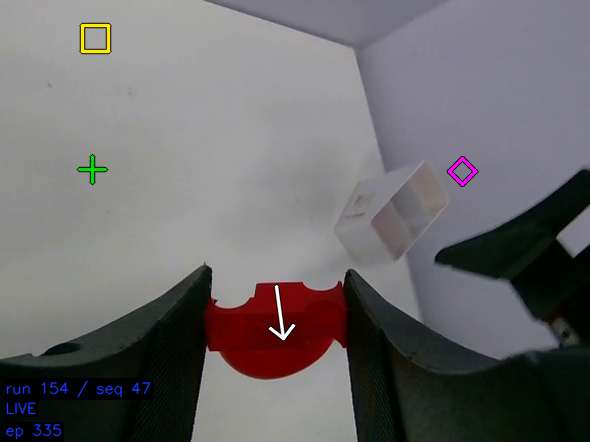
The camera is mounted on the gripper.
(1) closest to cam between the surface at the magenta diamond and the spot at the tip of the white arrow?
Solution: the spot at the tip of the white arrow
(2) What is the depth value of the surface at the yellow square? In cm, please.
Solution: 42.5 cm
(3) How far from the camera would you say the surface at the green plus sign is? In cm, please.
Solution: 39.7 cm
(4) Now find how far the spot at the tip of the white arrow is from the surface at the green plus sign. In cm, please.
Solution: 34.6 cm
